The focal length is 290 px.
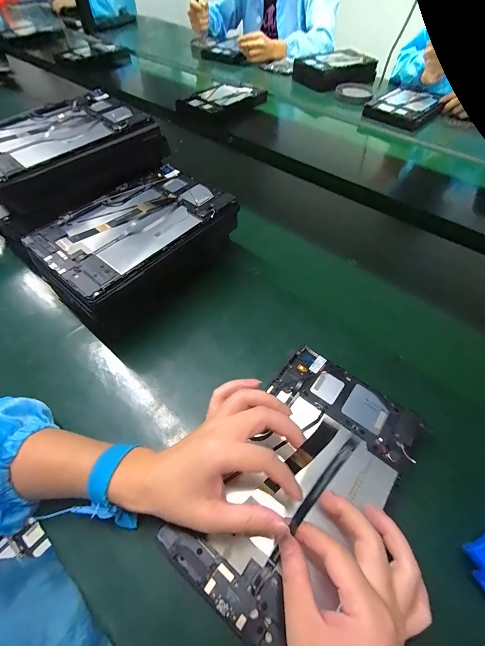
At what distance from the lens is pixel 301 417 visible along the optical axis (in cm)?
30.1

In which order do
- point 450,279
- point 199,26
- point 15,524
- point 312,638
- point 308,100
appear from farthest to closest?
point 199,26
point 308,100
point 450,279
point 15,524
point 312,638

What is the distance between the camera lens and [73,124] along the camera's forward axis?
0.445 m

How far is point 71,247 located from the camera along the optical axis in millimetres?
359

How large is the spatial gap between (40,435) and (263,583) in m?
0.227

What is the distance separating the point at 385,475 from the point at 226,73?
1.615 m

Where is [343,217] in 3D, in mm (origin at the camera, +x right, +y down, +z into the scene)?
(268, -281, 780)

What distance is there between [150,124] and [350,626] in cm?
59.1

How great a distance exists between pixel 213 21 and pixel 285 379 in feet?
5.760

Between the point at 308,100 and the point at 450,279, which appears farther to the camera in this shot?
the point at 308,100

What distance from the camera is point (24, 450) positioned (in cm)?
25.5

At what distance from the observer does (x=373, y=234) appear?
2.558ft

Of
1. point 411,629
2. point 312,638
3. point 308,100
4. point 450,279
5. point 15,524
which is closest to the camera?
point 312,638

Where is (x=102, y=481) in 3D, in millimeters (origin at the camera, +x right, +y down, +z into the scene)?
(-112, 128, 237)

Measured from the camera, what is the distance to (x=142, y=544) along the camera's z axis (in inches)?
10.38

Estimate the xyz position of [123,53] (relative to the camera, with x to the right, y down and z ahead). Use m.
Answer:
(-0.514, -1.165, 1.268)

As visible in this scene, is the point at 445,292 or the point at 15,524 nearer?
the point at 15,524

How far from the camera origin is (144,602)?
24.6cm

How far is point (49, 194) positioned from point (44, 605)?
1.493 feet

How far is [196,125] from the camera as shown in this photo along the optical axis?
0.894m

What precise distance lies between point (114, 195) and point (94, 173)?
3.8 centimetres

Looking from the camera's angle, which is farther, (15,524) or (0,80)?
(0,80)

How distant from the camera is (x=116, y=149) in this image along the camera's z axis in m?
0.426
